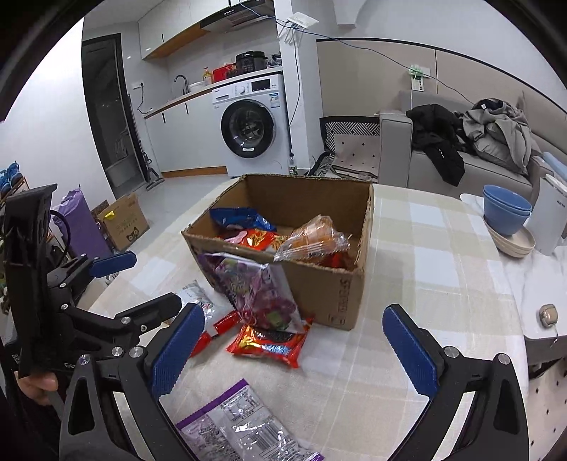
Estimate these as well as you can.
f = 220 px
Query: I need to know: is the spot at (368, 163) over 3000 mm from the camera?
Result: Nope.
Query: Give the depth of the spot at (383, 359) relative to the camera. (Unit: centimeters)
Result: Around 21.3 cm.
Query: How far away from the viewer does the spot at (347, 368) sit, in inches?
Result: I'd say 8.4 in.
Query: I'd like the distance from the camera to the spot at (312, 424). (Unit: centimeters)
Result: The spot at (312, 424) sits about 16.6 cm away.
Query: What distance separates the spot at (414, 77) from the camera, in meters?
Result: Its depth is about 1.533 m.
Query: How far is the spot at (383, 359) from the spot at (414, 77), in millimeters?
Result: Close to 2619 mm.
